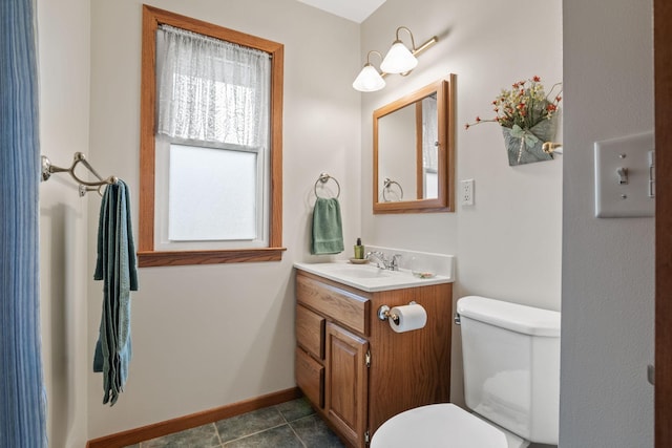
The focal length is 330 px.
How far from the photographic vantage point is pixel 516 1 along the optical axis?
135 centimetres

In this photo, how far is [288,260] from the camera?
210cm

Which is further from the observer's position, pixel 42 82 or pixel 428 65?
pixel 428 65

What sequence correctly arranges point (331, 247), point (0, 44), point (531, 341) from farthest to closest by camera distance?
1. point (331, 247)
2. point (531, 341)
3. point (0, 44)

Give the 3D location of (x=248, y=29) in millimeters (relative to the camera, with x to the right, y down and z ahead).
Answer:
(-530, -1175, 1979)

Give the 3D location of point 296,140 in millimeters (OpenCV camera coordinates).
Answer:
(-256, -546, 2127)

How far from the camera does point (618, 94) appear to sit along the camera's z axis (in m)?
0.43

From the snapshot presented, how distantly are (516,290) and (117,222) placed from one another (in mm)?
1560

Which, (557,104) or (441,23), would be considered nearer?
(557,104)

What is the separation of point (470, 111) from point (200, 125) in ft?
4.73

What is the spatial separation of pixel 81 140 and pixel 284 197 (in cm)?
104

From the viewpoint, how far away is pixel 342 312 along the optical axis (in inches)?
62.2

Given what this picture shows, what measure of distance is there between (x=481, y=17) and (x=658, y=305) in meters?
1.61

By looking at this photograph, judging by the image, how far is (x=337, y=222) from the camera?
2199 mm

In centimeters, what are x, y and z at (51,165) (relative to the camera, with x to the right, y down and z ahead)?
(-79, -16, 90)

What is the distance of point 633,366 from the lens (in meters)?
0.41

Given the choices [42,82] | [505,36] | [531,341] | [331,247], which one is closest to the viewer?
[42,82]

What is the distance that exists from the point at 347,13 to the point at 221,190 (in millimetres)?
1493

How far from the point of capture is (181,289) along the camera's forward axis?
1799 millimetres

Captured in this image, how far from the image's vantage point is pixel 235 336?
193 centimetres

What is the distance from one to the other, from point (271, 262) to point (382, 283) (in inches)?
33.5

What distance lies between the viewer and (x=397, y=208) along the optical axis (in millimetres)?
1984
